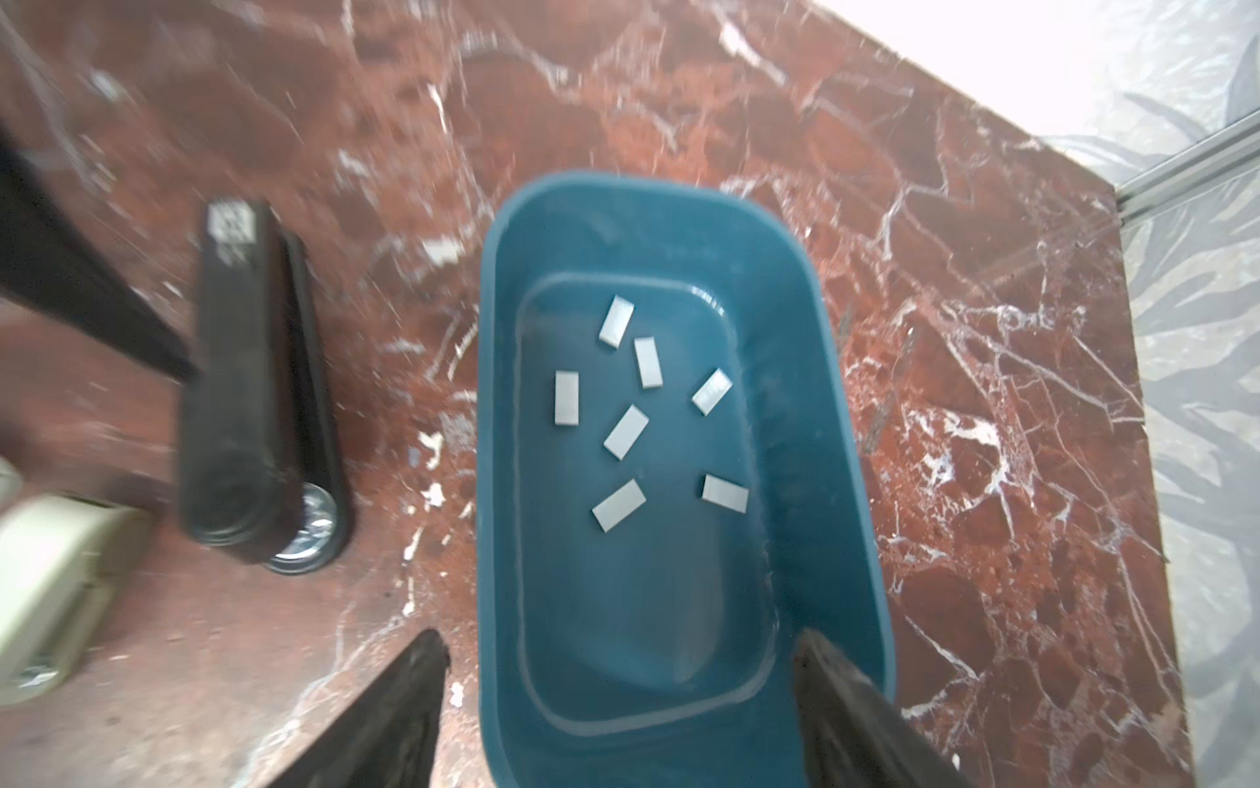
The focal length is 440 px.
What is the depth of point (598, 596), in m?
0.216
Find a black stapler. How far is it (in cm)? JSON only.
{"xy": [237, 382], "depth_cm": 15.1}
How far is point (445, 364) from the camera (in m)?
0.230
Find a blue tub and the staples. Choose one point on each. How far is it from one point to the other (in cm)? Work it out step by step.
Blue tub: at (808, 477), depth ≈ 22.2 cm
Staples: at (625, 431), depth ≈ 23.7 cm
Offset in the image plane ≈ 9.4 cm
Depth offset = 23.7 - 22.2 = 1.5 cm
Distance = √(offset in the image plane² + depth offset²) = √(9.4² + 1.5²) = 9.5 cm
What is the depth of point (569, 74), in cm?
30.4
